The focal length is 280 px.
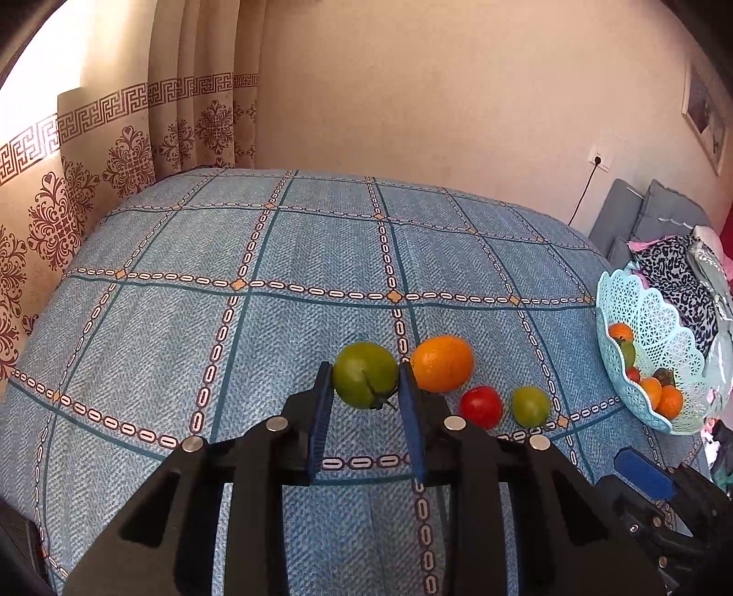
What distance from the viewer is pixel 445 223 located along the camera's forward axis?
1.167 feet

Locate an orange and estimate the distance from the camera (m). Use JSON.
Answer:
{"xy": [442, 363], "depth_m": 0.162}

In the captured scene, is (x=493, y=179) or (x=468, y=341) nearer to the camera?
(x=468, y=341)

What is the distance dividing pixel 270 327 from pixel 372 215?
0.654ft

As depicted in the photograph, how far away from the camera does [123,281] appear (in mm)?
188

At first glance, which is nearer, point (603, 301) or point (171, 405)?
point (171, 405)

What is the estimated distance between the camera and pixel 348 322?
0.693ft

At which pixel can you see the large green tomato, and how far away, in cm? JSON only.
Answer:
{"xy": [365, 380], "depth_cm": 11.2}

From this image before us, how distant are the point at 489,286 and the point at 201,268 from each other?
10.80 inches

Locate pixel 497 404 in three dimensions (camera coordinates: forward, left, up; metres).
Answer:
(0.153, -0.084, -0.065)

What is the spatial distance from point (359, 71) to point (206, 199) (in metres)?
0.835

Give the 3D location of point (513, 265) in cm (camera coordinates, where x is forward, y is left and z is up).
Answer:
(30.4, -18.2, 4.3)

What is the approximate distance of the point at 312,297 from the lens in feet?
0.721

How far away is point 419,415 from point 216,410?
0.399ft

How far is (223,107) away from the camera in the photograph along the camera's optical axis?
20.23 inches

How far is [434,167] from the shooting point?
40.22 inches

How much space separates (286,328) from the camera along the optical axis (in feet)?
0.637

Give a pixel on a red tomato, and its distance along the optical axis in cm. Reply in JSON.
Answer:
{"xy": [481, 406], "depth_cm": 15.2}

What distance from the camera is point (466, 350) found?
171 millimetres
